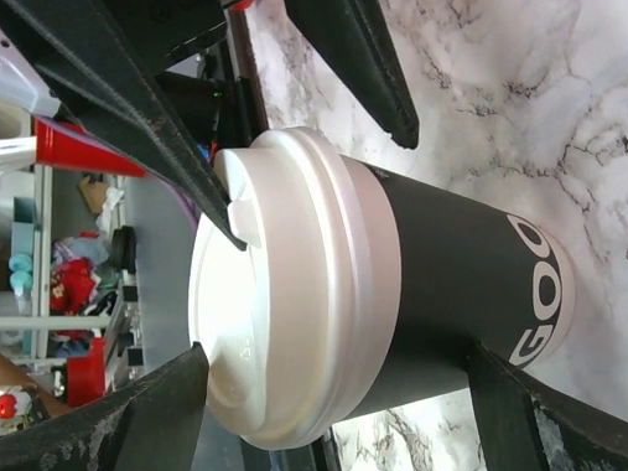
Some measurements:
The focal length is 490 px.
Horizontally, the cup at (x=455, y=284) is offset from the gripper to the right.
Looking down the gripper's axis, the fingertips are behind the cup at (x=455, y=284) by 0.3 in.
